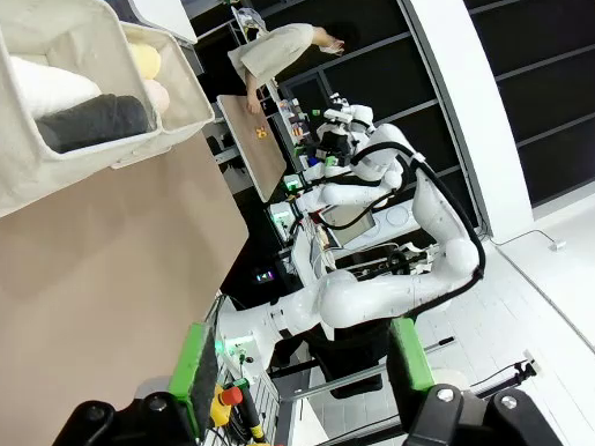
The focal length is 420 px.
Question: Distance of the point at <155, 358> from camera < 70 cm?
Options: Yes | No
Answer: Yes

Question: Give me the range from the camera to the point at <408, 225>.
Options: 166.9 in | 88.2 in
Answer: 166.9 in

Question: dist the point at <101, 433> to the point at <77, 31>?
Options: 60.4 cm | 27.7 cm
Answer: 60.4 cm

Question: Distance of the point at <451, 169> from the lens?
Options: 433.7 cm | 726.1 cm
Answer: 433.7 cm

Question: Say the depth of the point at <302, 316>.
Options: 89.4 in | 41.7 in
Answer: 41.7 in

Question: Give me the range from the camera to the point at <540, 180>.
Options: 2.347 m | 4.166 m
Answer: 4.166 m

